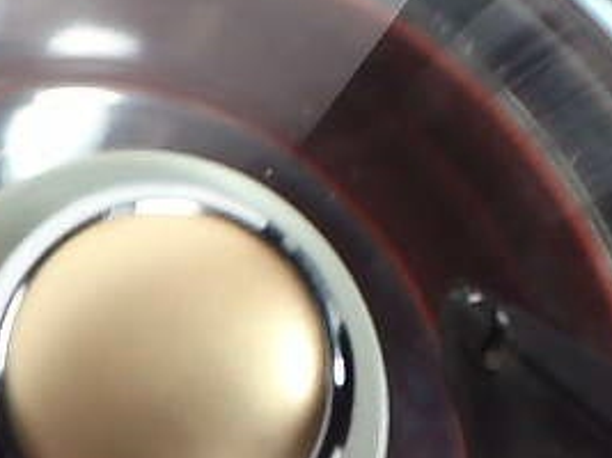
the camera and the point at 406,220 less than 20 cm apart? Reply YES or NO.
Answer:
NO.
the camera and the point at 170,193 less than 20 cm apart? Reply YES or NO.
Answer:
YES.
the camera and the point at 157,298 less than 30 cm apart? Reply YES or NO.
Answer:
YES.
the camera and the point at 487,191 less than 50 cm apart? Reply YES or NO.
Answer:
YES.
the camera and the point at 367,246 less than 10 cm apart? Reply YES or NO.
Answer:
NO.
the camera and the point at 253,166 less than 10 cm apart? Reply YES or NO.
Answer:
NO.
